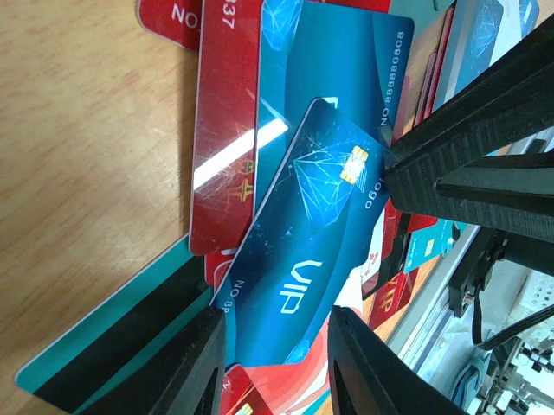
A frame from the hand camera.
Input: Sliding the blue credit card at pixel (308,237) straight sideways in the image until it meets the red VIP card at pixel (174,19), which direction would it travel: left or right?
Output: left
Input: Suppose the red VIP card at pixel (174,19) gets carried past the blue credit card at pixel (308,237) to its far side. Would it go left or right across the image?
Output: right
Input: Does the red VIP card at pixel (174,19) fail to be farther from the camera than the blue credit card at pixel (308,237)?
Output: yes
Input: Compared with the blue credit card at pixel (308,237), does the red VIP card at pixel (174,19) have more room between it and the photo's bottom edge?
Output: yes
Input: Does the blue credit card at pixel (308,237) fail to be nearer the lens than the red VIP card at pixel (174,19)?
Output: yes
